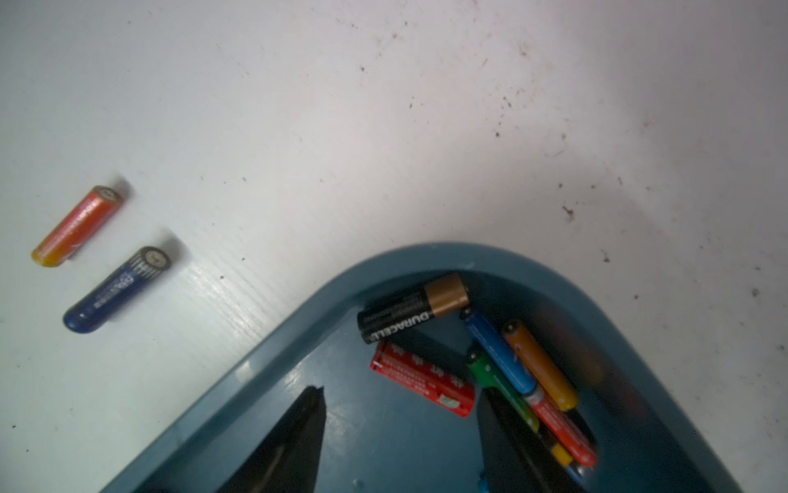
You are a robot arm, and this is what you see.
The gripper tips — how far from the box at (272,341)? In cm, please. 5.1
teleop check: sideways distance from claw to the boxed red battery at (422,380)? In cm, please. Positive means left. -1.2
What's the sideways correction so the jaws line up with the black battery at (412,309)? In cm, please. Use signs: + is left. -0.7
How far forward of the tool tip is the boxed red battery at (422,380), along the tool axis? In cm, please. 2.1
